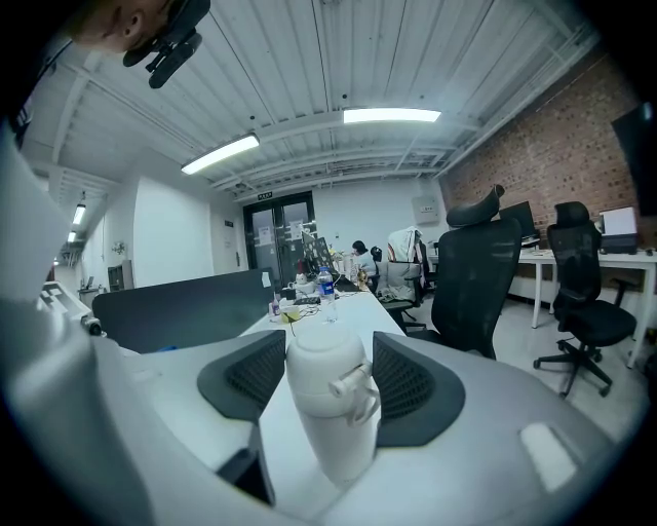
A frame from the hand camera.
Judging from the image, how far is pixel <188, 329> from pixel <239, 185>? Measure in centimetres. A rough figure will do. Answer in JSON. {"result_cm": 364}
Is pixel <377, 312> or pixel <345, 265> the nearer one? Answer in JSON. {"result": "pixel <377, 312>"}
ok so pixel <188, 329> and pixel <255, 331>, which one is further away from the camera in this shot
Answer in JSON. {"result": "pixel <255, 331>"}
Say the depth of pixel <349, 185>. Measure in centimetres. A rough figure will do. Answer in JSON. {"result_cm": 342}
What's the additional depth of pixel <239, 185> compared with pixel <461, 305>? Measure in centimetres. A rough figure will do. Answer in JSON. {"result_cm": 249}
